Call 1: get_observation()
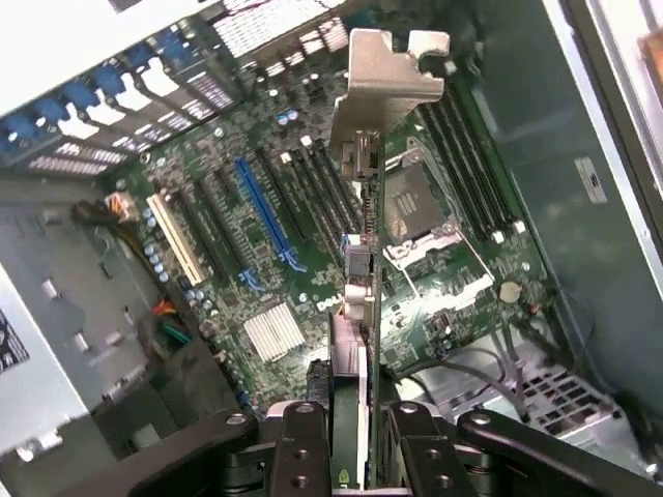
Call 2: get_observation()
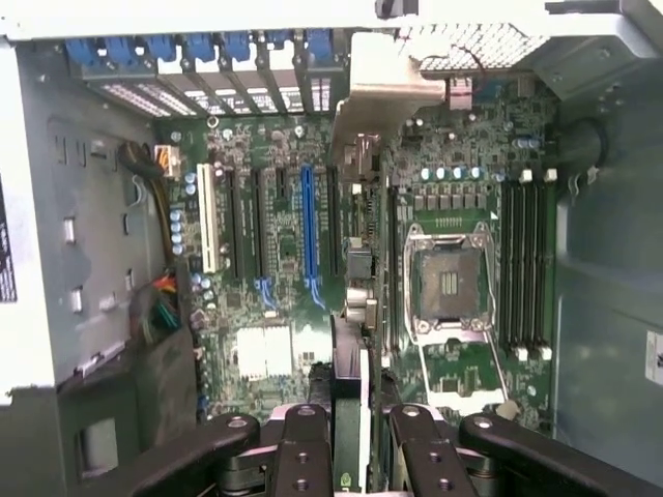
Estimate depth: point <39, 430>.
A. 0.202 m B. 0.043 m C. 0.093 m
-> A
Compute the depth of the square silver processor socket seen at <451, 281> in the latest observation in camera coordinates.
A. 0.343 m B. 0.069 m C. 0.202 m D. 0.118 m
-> A
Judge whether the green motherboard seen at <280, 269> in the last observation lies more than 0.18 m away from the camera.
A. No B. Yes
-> B
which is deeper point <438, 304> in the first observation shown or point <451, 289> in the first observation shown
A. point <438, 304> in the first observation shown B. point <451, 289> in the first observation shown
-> B
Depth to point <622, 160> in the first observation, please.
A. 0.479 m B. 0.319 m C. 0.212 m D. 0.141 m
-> C
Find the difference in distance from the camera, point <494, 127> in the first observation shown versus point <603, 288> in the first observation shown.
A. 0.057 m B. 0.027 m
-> A
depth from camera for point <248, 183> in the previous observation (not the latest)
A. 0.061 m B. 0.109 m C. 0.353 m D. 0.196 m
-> C
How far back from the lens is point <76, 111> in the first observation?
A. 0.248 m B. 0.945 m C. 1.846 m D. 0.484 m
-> A
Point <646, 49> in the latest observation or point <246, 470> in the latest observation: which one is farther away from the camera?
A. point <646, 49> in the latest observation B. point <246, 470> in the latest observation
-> A
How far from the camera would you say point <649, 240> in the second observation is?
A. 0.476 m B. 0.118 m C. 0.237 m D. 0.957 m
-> C
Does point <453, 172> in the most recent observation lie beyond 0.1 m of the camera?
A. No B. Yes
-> B
